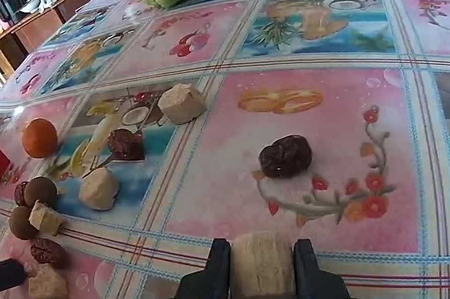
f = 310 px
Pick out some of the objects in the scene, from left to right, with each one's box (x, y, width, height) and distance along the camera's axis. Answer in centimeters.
1. brown round ball: [9, 206, 29, 34]; 15.8 cm
2. brown round ball: [22, 118, 35, 41]; 20.6 cm
3. brown round ball: [24, 176, 33, 32]; 17.3 cm
4. beige irregular chunk: [29, 201, 36, 34]; 15.4 cm
5. dark red dried date: [30, 237, 38, 32]; 14.3 cm
6. beige irregular chunk: [78, 168, 41, 43]; 16.2 cm
7. dark red dried date: [107, 129, 38, 32]; 18.4 cm
8. beige irregular chunk: [158, 84, 48, 41]; 18.6 cm
9. dark red dried date: [259, 135, 53, 43]; 14.5 cm

